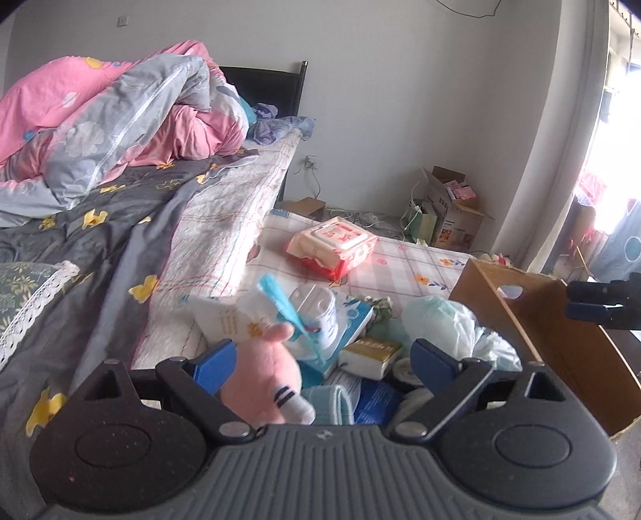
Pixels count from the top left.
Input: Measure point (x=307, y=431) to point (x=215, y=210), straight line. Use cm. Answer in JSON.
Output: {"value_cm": 62.4}
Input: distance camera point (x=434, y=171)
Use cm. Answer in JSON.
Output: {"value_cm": 200.8}
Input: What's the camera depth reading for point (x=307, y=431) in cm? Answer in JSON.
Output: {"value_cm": 6.1}
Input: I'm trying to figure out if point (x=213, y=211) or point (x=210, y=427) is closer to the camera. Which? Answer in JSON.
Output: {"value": "point (x=210, y=427)"}
